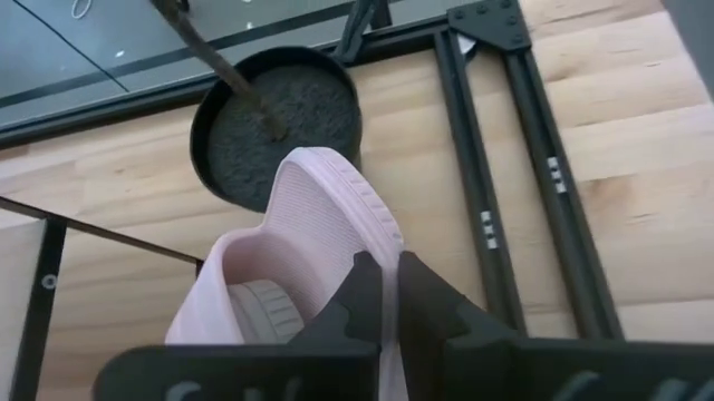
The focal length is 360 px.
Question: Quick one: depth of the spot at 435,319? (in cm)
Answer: The depth is 6.7 cm.

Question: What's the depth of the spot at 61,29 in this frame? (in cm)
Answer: I'd say 199.1 cm.

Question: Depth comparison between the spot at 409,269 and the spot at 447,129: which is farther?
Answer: Probably the spot at 447,129.

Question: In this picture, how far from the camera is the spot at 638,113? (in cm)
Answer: Maybe 27.7 cm.

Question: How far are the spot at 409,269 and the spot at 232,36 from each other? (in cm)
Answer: It's about 180.4 cm.

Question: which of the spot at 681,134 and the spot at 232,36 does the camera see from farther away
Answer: The spot at 232,36.

